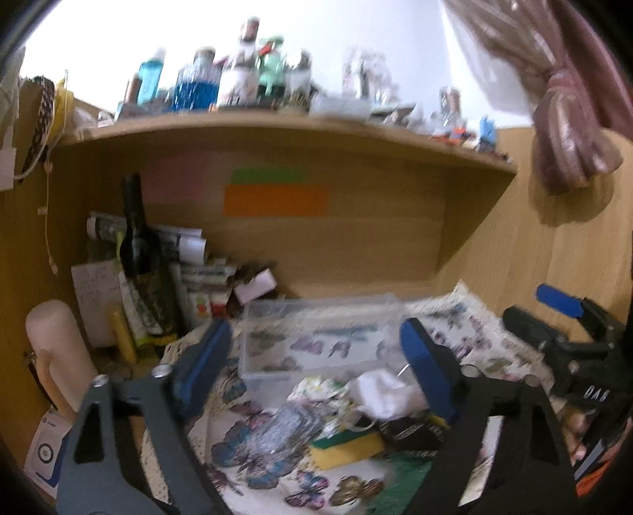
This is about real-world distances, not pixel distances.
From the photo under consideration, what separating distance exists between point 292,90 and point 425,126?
21.7 cm

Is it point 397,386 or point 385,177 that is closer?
point 397,386

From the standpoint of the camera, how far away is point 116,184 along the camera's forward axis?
0.359 m

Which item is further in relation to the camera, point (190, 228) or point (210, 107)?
point (190, 228)

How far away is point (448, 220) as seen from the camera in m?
0.552

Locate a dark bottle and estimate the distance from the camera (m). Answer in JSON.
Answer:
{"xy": [137, 238], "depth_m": 0.254}

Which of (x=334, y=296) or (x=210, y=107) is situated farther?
(x=334, y=296)

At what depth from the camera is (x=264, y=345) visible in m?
0.384

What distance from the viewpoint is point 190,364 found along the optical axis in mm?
73

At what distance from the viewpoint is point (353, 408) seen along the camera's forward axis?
0.767 feet

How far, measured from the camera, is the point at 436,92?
0.481 metres

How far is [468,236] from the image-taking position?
0.487m

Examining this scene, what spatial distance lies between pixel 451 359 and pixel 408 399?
14.6cm

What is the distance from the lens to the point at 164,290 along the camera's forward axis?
0.282 meters

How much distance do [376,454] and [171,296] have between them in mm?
333

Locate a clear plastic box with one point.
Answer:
[317,337]

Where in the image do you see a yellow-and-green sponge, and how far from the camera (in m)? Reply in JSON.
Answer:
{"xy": [348, 446], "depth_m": 0.180}

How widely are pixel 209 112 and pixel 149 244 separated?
0.185 meters

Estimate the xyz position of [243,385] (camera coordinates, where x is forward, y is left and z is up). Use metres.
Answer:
(0.291, 0.100, -0.178)

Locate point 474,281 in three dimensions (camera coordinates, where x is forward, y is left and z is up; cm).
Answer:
(46.9, -36.1, -5.8)
